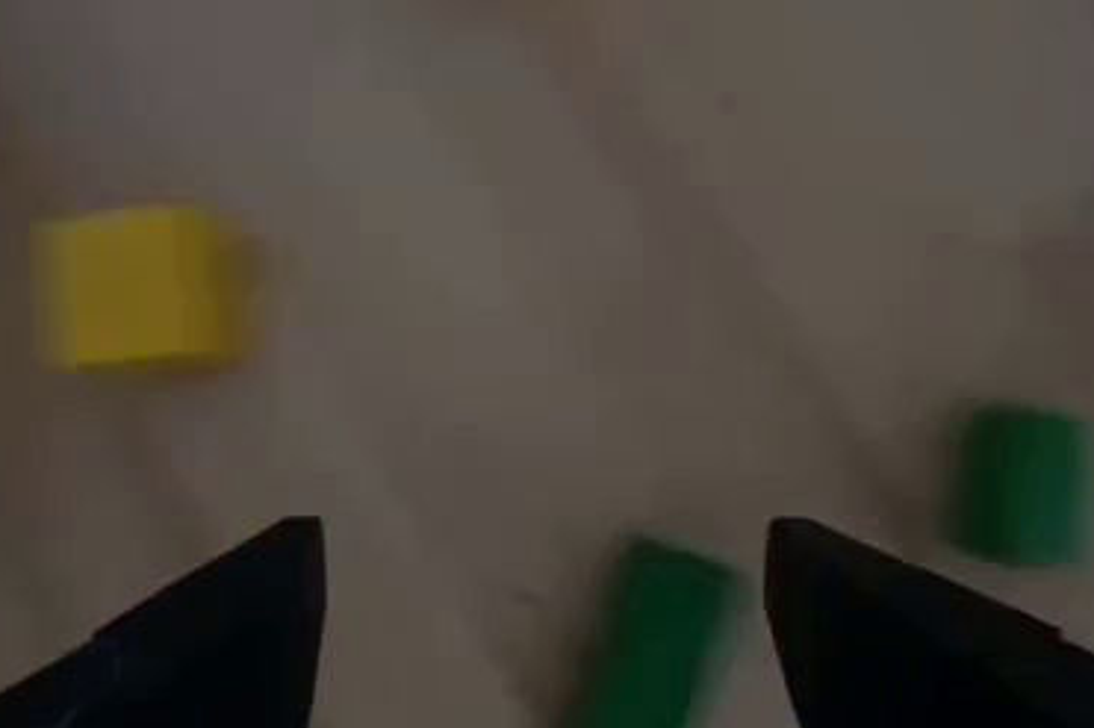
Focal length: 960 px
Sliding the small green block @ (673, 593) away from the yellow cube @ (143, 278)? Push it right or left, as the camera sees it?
right
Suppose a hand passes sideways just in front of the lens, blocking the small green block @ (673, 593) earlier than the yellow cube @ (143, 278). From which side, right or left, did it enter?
right
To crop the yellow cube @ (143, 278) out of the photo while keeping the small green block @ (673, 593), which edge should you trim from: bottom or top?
top
